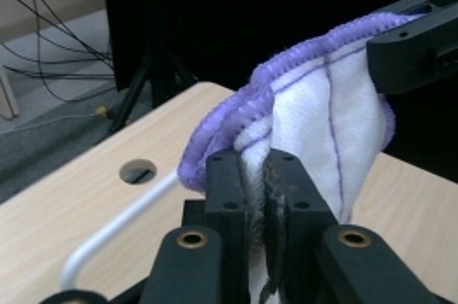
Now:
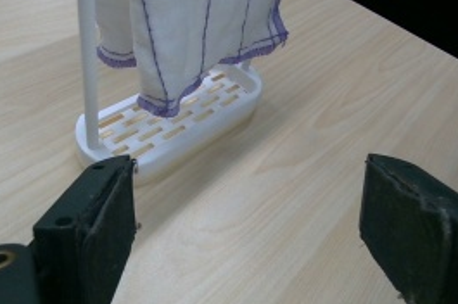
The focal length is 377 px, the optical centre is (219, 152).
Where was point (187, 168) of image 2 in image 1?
out of view
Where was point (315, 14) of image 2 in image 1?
hidden
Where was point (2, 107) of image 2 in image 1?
out of view
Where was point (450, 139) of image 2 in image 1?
[438, 277]
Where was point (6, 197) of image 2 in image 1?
out of view
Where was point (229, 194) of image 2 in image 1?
out of view
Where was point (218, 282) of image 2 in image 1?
out of view
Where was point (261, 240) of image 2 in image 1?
out of view
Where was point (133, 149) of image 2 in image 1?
out of view
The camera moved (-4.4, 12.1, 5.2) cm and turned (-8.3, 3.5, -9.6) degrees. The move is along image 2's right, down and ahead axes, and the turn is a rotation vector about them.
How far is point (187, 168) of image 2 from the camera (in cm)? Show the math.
In image 1: out of view, so can't triangulate
Depth ≈ 28.1 cm
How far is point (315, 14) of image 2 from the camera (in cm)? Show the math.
In image 1: hidden, so can't triangulate
Depth ≈ 48.4 cm
